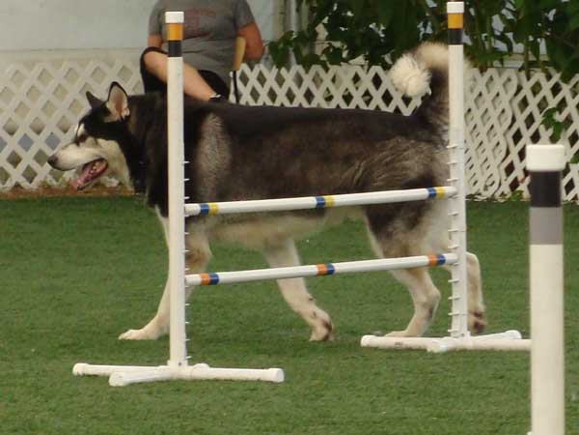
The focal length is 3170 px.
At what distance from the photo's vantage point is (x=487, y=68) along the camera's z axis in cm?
2570

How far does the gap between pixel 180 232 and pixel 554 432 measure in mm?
4809

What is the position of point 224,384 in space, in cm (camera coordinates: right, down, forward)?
(-24, 61, 1162)

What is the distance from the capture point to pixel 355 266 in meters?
12.8

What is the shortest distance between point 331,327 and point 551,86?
11.5 m

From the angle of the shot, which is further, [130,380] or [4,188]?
[4,188]

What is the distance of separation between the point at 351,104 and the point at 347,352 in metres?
14.3

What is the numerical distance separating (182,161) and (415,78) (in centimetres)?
169

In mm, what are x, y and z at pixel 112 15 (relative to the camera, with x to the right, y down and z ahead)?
(-1610, -1829, 28859)

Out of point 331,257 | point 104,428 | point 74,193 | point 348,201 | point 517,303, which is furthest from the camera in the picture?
point 74,193

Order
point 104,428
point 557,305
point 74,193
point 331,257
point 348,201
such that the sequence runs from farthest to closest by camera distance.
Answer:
point 74,193 → point 331,257 → point 348,201 → point 104,428 → point 557,305

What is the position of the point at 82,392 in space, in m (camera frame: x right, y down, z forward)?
(-0.74, 0.62, 11.28)

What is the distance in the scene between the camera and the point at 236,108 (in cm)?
1412

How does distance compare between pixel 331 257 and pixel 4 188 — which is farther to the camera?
pixel 4 188

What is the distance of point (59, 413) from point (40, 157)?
16.8m

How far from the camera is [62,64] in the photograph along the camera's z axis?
27953mm

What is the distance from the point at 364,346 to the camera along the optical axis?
13383 millimetres

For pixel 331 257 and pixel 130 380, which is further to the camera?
pixel 331 257

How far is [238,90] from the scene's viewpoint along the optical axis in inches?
1075

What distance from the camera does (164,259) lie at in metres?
19.5

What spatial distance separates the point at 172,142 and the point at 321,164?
205 cm

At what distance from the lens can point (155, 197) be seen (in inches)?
550

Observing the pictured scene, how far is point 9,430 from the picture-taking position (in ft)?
33.0
